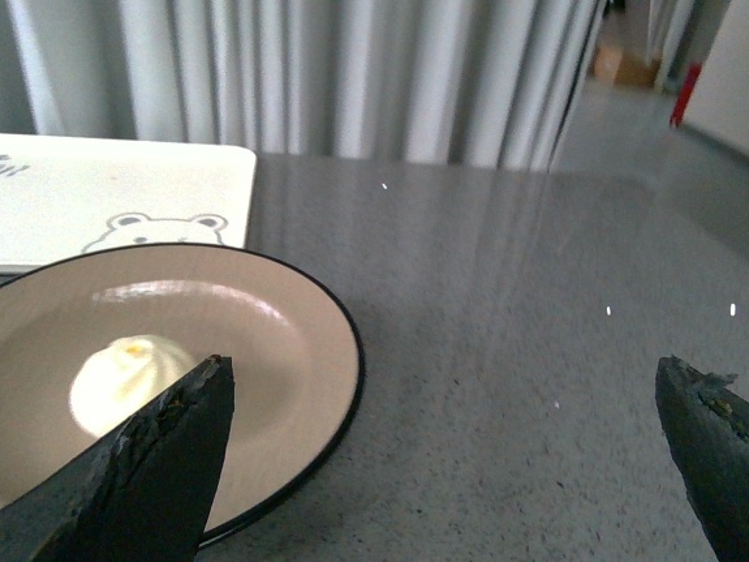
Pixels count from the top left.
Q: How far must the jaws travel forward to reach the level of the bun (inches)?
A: 3.9
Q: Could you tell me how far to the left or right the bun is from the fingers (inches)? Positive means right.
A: -5.1
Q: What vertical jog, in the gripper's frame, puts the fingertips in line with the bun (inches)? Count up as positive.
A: -3.9
